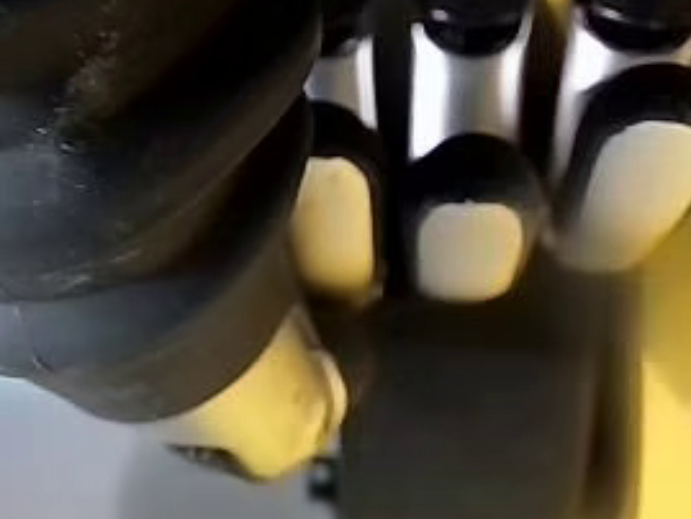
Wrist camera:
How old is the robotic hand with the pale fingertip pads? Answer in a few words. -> Can't tell from the photo.
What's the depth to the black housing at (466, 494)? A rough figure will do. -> 0.16 meters.
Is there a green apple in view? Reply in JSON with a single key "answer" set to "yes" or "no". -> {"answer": "no"}
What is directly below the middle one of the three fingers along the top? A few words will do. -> A dark, blocky object.
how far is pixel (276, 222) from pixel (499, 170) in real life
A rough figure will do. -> 0.05 meters.
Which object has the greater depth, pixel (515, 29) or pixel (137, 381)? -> Pixel (515, 29).
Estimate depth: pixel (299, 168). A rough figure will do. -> 0.09 meters.
